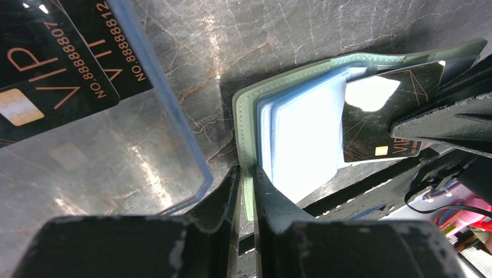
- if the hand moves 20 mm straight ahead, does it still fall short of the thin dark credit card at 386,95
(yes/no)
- Yes.
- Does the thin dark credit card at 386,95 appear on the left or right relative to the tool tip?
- Hmm, right.
